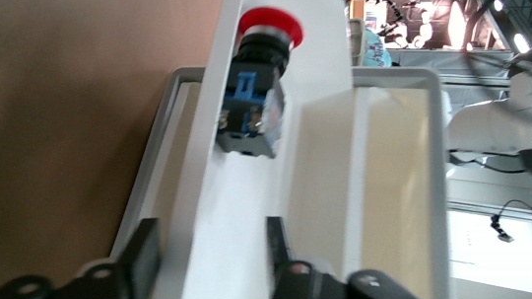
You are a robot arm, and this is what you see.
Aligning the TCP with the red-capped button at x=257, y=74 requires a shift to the right.
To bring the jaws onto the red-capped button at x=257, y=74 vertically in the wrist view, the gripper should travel 3 in up.
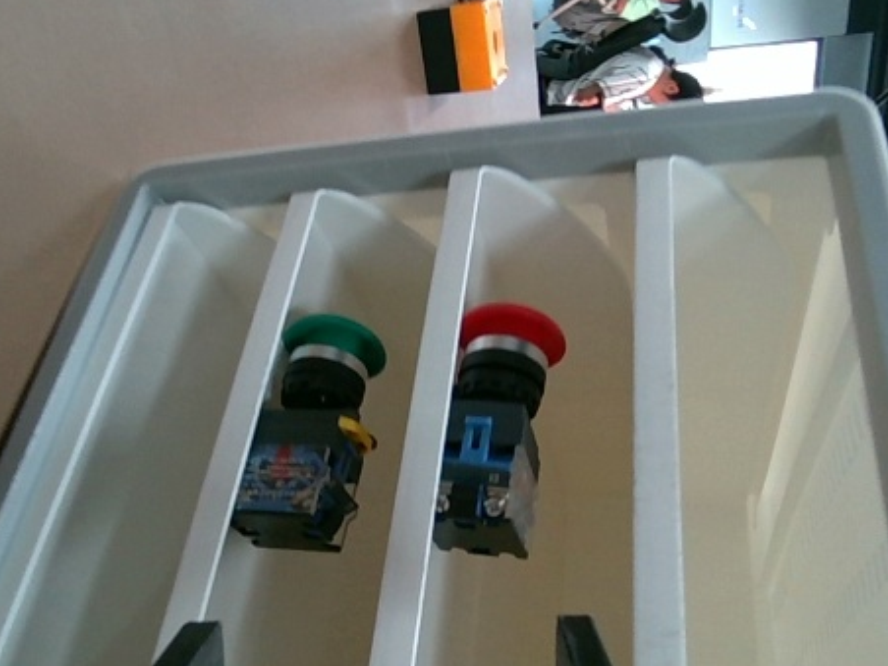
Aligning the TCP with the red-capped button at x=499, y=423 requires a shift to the right.
